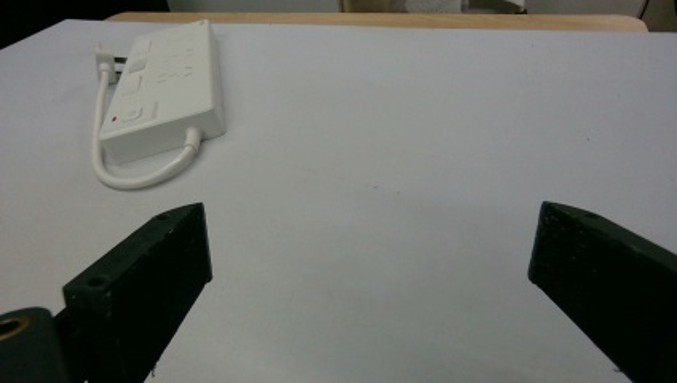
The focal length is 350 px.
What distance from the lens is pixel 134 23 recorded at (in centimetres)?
51.6

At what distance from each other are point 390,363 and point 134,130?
9.14 inches

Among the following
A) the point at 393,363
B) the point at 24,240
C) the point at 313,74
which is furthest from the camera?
the point at 313,74

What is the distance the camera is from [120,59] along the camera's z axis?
0.368m

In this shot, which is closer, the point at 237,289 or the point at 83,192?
the point at 237,289

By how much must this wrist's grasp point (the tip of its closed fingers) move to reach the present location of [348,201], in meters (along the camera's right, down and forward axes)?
(-0.002, 0.000, 0.094)

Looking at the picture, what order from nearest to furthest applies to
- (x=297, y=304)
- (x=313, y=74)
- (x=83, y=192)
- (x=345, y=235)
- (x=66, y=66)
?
(x=297, y=304), (x=345, y=235), (x=83, y=192), (x=313, y=74), (x=66, y=66)

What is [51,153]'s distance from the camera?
0.288 meters

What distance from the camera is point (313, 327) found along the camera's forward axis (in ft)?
0.513

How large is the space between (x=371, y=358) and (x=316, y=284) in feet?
0.141

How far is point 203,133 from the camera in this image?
0.266 meters

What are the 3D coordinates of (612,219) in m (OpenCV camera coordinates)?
(0.139, 0.014, 0.174)

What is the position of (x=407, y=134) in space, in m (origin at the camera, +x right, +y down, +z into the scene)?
(0.049, -0.039, 0.242)

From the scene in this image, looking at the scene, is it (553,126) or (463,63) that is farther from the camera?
(463,63)

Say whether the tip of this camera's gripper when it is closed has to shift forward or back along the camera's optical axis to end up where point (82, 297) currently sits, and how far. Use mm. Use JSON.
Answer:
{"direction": "back", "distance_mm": 55}

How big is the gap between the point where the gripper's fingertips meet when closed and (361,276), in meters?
0.069

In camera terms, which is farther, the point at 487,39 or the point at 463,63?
the point at 487,39

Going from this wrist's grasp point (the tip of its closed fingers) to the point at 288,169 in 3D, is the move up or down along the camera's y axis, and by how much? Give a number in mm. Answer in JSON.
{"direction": "up", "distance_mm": 21}

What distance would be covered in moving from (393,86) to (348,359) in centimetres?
21.7

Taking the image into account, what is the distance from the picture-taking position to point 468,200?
7.68 inches

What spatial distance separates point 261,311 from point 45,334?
0.388ft

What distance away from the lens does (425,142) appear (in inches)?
9.19

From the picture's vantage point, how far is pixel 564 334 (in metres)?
0.140

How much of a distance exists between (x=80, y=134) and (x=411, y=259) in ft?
1.002

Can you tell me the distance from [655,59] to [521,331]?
0.264 metres

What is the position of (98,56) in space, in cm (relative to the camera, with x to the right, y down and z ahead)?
(-24.3, -13.6, 34.8)

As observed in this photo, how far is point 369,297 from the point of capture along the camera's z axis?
0.535ft
